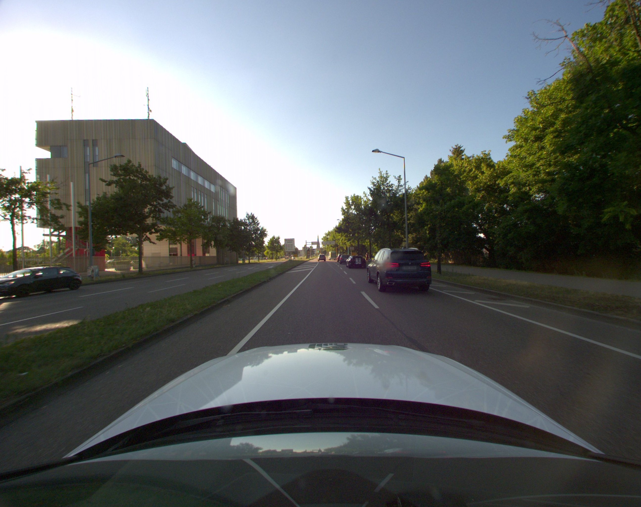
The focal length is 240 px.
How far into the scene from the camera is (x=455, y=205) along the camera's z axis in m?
12.9

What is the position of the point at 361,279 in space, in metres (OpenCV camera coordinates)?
(2.19, 1.60, 14.45)

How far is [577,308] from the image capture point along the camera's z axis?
5.73 metres

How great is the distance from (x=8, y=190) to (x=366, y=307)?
2137 cm

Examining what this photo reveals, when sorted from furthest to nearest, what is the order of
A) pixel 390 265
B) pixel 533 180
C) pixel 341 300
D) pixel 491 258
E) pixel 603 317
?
1. pixel 491 258
2. pixel 533 180
3. pixel 390 265
4. pixel 341 300
5. pixel 603 317

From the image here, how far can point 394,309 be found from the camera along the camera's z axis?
6.59m

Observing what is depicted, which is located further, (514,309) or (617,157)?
(514,309)

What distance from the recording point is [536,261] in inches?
674

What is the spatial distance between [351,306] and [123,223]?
24739 millimetres

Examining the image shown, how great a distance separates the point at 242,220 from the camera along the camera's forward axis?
62689 mm

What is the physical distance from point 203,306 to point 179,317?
1.09 metres

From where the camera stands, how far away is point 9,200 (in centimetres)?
1421

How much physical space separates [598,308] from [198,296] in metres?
10.4

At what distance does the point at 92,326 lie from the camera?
14.7 ft

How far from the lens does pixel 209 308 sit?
6.43 meters

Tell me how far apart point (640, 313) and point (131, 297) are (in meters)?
15.3

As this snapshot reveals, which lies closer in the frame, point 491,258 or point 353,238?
point 491,258

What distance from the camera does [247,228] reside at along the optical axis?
56.0 m

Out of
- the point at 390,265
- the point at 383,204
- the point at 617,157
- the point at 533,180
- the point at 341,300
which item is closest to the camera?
the point at 617,157

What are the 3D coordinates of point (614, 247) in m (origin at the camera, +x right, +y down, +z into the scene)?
(13.36, -0.19, 11.08)

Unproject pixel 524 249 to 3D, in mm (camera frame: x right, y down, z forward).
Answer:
(13363, -184, 16055)

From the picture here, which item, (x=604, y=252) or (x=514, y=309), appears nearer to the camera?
(x=514, y=309)

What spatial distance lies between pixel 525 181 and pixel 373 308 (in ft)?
41.4
